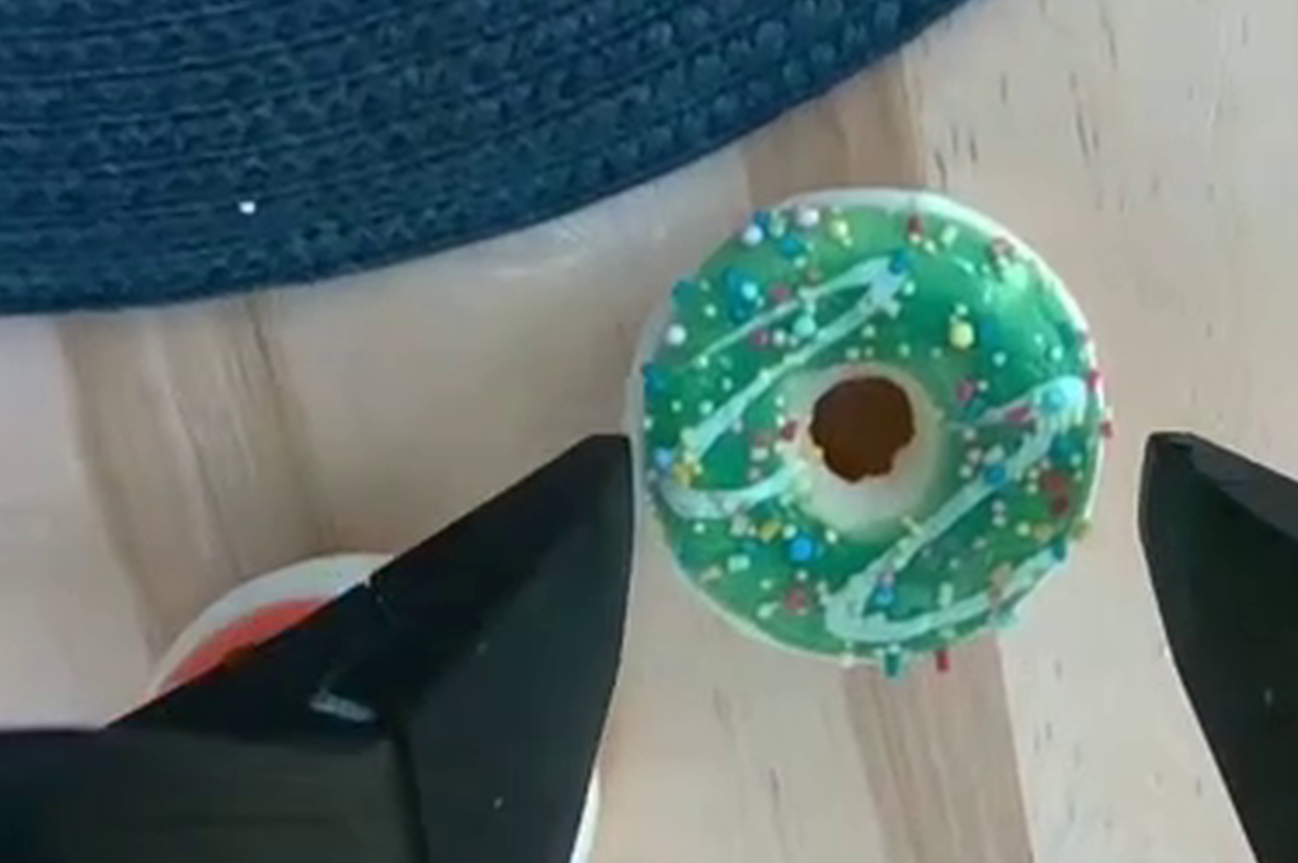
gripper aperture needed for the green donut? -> Looks like 4.5 cm.
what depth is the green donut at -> It's roughly 10.8 cm from the lens.
